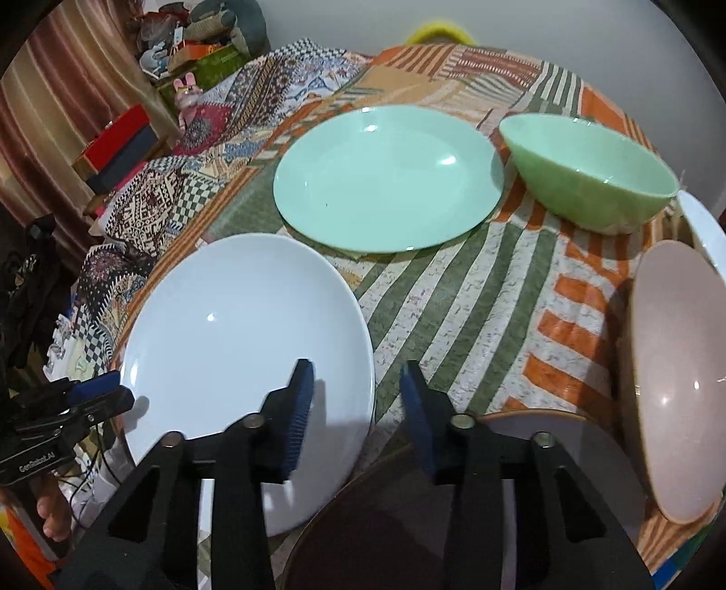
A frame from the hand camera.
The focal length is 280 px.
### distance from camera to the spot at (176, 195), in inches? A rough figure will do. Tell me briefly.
Maybe 18 in.

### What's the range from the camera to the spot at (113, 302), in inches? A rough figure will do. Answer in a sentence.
It's roughly 15 in from the lens.

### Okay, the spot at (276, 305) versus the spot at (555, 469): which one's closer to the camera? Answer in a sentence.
The spot at (555, 469) is nearer.

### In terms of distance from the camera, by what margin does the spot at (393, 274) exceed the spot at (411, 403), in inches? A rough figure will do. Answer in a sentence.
It's 3 in deeper.

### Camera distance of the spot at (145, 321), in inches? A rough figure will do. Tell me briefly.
Estimated at 7 in.

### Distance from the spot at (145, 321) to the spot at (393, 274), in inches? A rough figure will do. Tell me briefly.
Close to 7 in.

